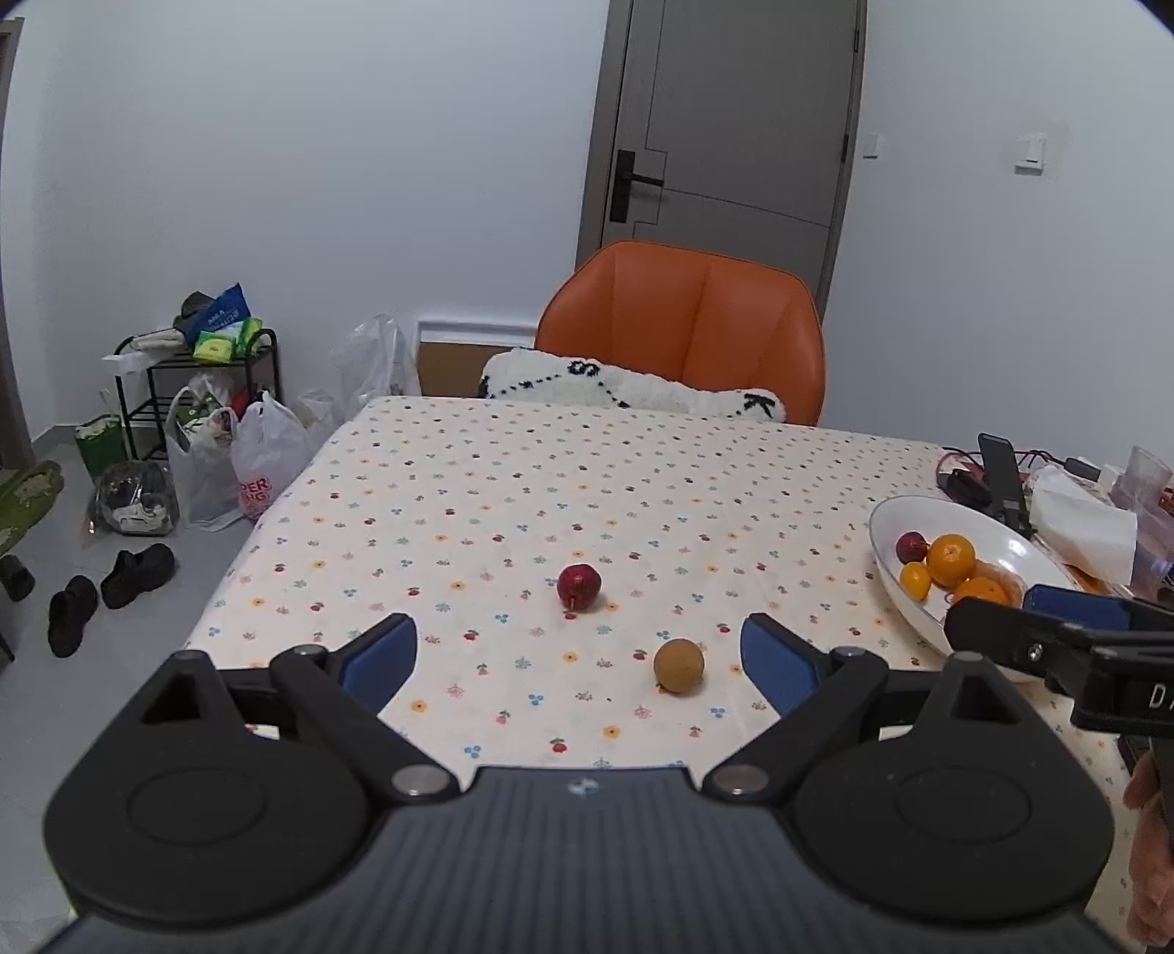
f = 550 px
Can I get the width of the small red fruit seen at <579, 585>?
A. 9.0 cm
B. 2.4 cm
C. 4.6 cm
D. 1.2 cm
B
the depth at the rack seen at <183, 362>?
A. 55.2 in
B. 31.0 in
A
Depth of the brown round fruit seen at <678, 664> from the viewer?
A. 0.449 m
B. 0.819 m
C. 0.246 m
C
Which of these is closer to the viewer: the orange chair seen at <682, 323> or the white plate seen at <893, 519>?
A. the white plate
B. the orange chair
A
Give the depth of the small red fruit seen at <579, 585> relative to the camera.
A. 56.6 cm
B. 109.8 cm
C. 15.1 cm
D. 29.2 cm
D
